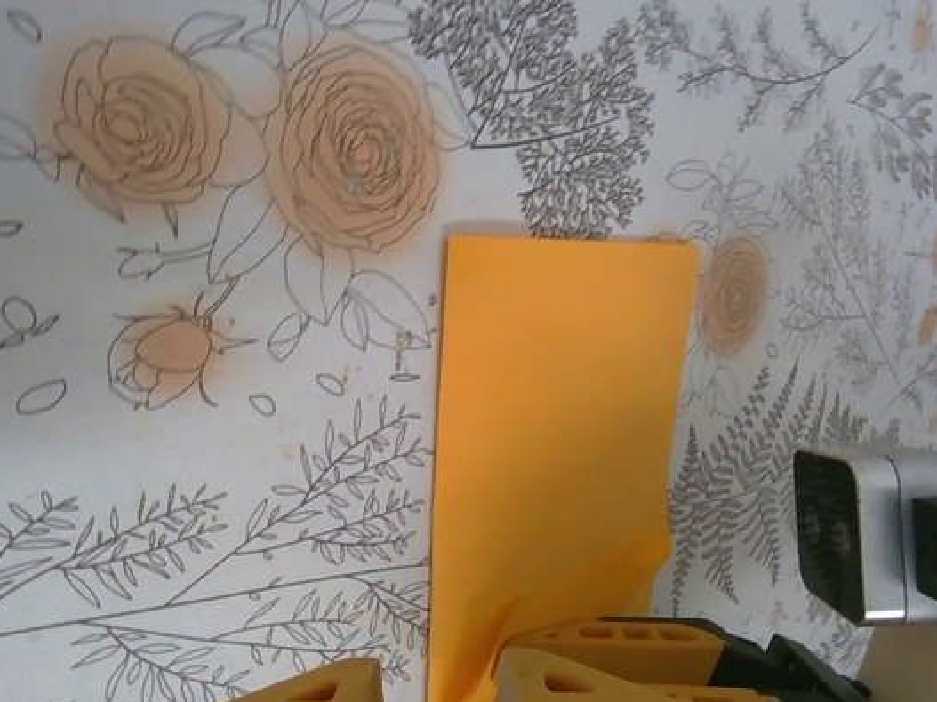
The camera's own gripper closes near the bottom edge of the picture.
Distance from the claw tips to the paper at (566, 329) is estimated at 12 cm.
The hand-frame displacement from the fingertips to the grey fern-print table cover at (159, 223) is 5 cm left, 5 cm up and 6 cm forward.
